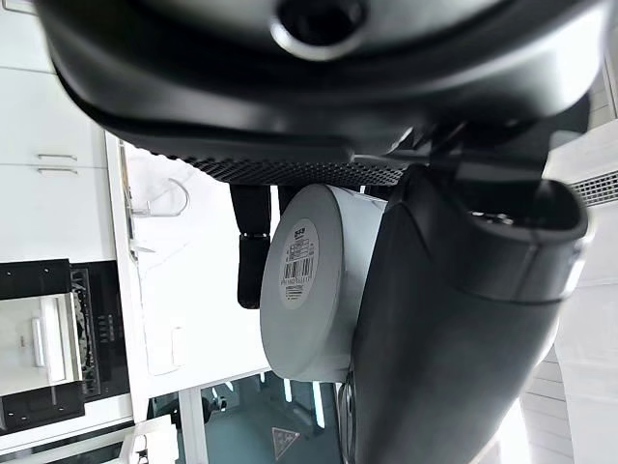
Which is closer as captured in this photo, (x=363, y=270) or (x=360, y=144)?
(x=360, y=144)

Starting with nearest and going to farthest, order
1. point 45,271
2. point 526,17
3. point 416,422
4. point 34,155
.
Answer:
1. point 526,17
2. point 416,422
3. point 45,271
4. point 34,155

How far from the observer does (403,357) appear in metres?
0.062

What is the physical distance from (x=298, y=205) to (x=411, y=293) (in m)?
0.066

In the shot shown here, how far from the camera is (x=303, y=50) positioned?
0.044 metres

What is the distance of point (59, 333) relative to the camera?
924 mm

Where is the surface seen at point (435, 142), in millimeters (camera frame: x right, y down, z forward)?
(23, -21, 61)

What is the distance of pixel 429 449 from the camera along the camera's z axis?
67 mm

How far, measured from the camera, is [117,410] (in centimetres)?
118.5

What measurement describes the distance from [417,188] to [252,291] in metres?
0.110

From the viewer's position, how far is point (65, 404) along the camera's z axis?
3.045ft

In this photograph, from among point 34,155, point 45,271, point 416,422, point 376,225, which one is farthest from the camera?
point 34,155

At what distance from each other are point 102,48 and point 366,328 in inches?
2.83

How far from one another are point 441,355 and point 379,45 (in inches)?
2.14

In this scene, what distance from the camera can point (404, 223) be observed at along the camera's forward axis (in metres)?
0.062

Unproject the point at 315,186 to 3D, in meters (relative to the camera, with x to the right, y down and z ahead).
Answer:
(-0.004, -0.021, 0.108)

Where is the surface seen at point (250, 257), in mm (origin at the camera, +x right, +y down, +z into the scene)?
(-37, 7, 147)

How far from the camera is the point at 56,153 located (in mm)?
1175

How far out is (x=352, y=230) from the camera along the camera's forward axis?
0.287 feet

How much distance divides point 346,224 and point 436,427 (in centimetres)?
5.4

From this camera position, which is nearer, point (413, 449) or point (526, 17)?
point (526, 17)

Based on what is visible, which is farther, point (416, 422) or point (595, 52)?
point (416, 422)

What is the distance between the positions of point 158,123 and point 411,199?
0.051m
